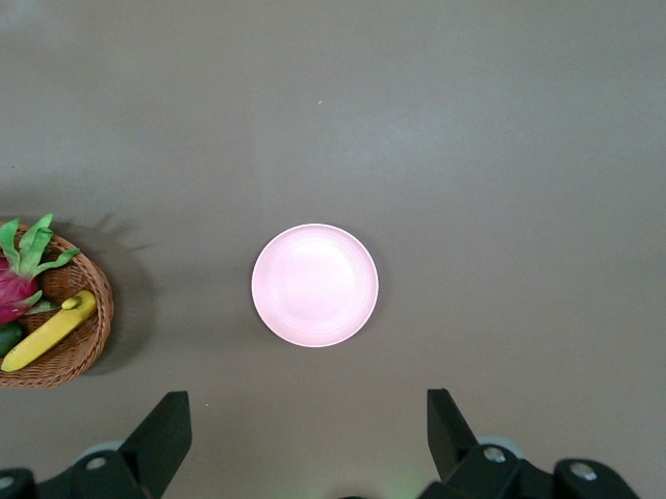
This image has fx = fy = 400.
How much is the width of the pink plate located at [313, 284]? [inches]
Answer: 7.8 in.
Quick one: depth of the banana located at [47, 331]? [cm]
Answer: 59.2 cm.
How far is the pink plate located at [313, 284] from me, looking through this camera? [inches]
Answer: 25.4 in.
